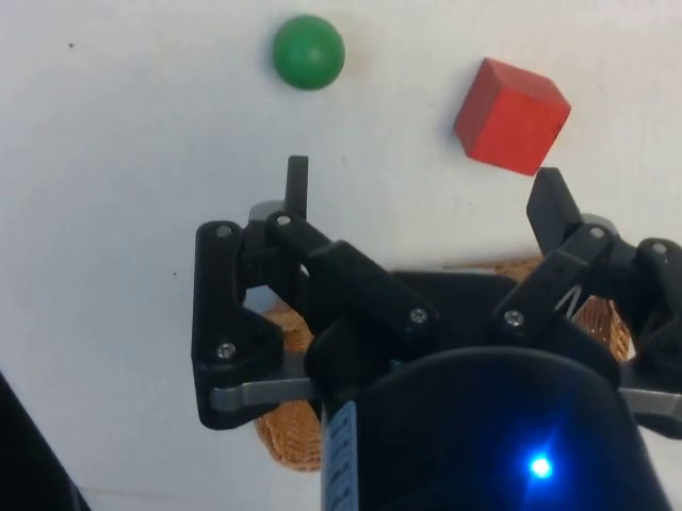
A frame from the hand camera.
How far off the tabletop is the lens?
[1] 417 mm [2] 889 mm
1
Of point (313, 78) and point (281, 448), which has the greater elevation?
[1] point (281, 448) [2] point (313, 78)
1
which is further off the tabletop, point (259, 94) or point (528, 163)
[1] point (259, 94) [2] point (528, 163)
2
